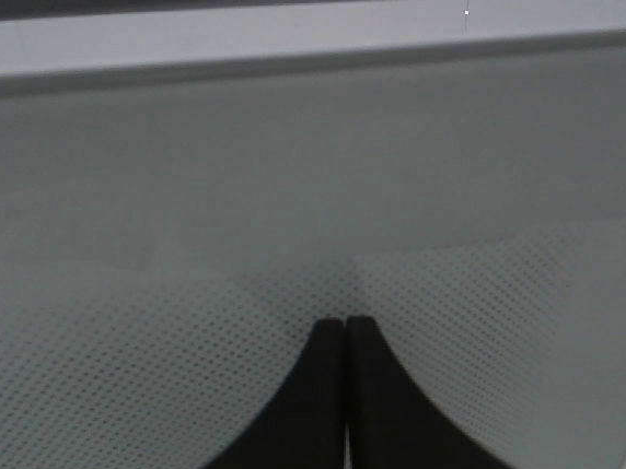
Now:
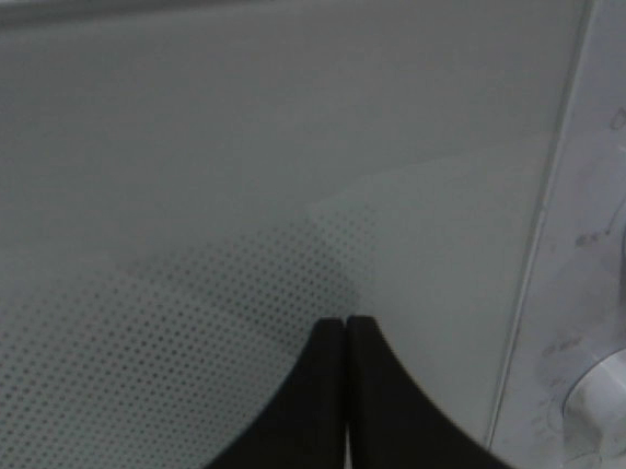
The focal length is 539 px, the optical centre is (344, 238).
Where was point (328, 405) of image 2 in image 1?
on the gripper
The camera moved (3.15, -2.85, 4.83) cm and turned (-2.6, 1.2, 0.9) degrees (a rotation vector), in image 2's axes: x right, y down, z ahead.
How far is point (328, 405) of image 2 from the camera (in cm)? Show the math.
In image 1: it moves with the camera, so can't triangulate
Depth ≈ 8.4 cm
